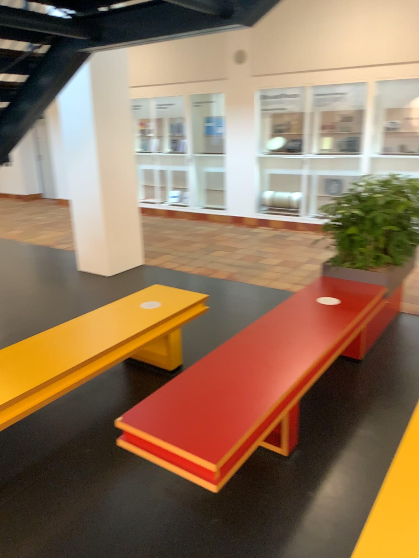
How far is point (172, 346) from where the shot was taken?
3119 mm

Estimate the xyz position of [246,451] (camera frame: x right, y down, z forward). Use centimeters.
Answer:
(16, 74, 190)

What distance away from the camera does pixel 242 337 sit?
2.60 m

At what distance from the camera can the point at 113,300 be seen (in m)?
4.44

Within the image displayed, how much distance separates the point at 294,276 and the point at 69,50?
3.02 meters

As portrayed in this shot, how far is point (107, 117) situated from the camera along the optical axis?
16.3ft

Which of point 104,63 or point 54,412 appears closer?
point 54,412

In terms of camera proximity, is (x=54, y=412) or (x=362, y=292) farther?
(x=362, y=292)

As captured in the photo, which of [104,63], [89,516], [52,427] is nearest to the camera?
[89,516]

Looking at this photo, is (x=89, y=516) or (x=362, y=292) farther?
(x=362, y=292)

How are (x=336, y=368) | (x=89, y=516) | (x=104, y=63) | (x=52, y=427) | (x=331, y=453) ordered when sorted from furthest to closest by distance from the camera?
(x=104, y=63), (x=336, y=368), (x=52, y=427), (x=331, y=453), (x=89, y=516)

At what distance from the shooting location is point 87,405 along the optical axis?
2.76m

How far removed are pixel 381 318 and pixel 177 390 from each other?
212 cm

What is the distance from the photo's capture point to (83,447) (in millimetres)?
2410

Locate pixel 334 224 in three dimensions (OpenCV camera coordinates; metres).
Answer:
(0.99, -0.38, 3.66)

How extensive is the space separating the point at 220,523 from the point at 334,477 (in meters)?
0.59

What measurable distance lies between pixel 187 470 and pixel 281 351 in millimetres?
919

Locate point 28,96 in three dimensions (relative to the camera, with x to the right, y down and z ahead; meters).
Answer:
(-1.41, -1.38, 3.60)

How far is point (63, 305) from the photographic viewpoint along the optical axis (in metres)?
4.37

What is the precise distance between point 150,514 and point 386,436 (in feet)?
4.21

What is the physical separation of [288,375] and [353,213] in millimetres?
1724

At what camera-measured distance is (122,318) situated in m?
2.91

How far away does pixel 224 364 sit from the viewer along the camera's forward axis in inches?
92.1
